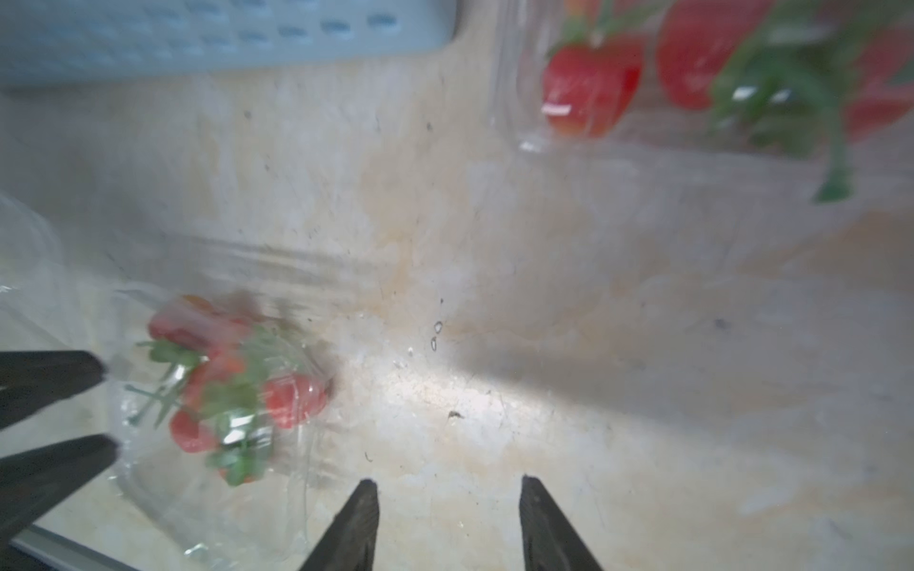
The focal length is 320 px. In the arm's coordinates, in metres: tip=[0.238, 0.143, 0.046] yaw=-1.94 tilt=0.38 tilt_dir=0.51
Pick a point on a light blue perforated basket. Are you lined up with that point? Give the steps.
Light blue perforated basket: at (134, 44)
Spot straight below the gripper: (478, 414)
Gap right in the image ≈ -0.111 m
Gap up in the image ≈ 0.122 m
Image right, in the arm's axes = (cos(yaw), sin(yaw)) = (cos(-1.94), sin(-1.94)) = (-0.361, -0.933)
Image up, in the arm's axes = (-sin(yaw), cos(yaw)) = (0.933, -0.361)
Move = gap right · image right + gap up · image up = -0.111 · (-0.361, -0.933) + 0.122 · (0.933, -0.361) = (0.154, 0.060) m
Target = tip + move = (0.238, 0.143) + (0.154, 0.060) = (0.392, 0.203) m
Length of the move = √(0.154² + 0.060²) = 0.165 m
Lined up (within 0.02 m)? 0.165 ≥ 0.02, so no
